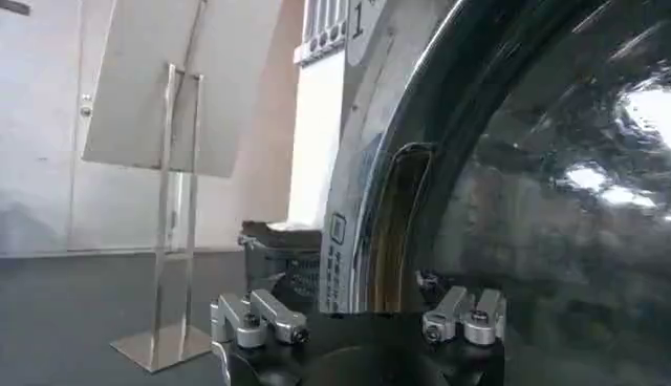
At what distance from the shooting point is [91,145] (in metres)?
1.042

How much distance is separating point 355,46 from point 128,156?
41.33 inches

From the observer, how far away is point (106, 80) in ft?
3.342

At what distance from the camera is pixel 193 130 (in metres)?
1.279

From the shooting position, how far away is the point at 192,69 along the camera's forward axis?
3.953 feet

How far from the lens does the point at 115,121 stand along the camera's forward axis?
107.1 cm

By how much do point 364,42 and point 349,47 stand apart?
2.7cm

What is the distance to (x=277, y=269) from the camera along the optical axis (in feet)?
4.803

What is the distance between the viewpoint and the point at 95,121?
3.383ft

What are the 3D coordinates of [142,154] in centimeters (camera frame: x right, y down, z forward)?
(-66.4, -15.2, 115.9)

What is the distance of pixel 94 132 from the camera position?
1.038 meters

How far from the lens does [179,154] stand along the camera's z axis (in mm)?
1263

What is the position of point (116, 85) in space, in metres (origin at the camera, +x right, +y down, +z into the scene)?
(-0.675, -0.346, 1.042)

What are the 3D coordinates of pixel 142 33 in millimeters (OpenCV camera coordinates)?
(-602, -507, 1046)
